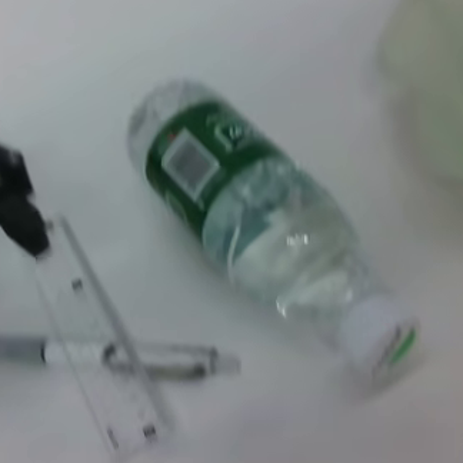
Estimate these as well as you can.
How wide should I open the fingers to get around the bottle at [272, 230]?
a. 15.1 cm b. 9.5 cm c. 6.0 cm
c
What's the depth of the pen in this frame?
a. 40.8 cm b. 64.4 cm
a
